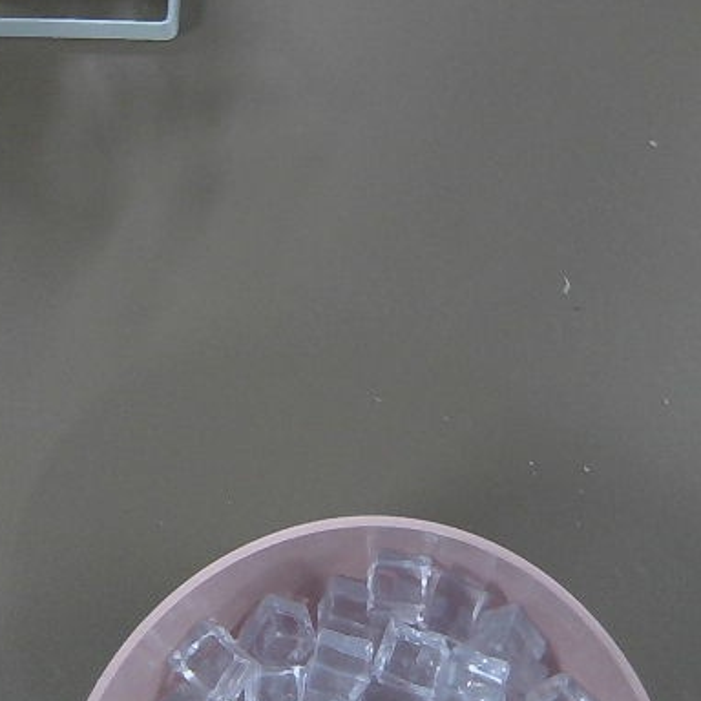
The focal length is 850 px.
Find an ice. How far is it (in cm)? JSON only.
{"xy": [276, 634], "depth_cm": 32.4}
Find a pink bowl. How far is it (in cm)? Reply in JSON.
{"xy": [289, 561], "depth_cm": 31.4}
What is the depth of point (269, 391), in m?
0.386
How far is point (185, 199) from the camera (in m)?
0.403
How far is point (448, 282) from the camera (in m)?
0.400
